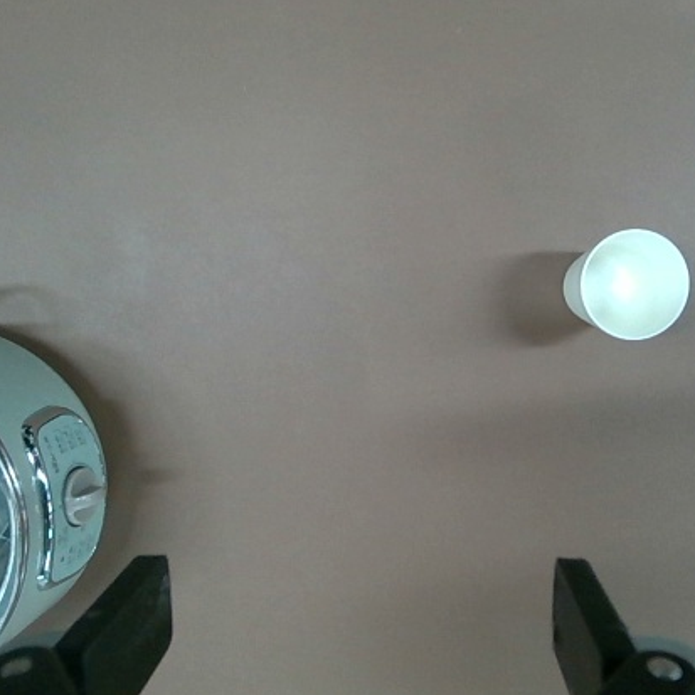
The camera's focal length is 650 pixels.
Is the cup located on the left relative to the gripper in this image?
No.
Project the fingertip-to-cup vector onto the approach axis: how long is it, in centimetres? Just the number.
36.3
In image space from the wrist cam, does the gripper go up or down toward the cup?
up
